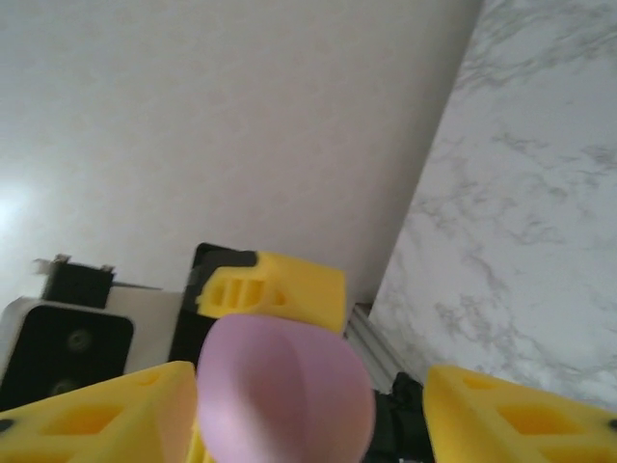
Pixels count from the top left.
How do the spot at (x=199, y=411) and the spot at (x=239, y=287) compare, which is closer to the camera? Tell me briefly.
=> Closer: the spot at (x=199, y=411)
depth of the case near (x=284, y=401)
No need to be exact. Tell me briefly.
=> Somewhere near 8 cm.
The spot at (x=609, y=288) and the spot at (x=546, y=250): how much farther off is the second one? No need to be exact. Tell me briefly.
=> Around 7 cm, I think.
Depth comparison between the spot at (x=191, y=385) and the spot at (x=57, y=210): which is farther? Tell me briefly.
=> I'd go with the spot at (x=57, y=210).
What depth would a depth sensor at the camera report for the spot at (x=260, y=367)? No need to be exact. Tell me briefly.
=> The spot at (x=260, y=367) sits about 9 cm away.
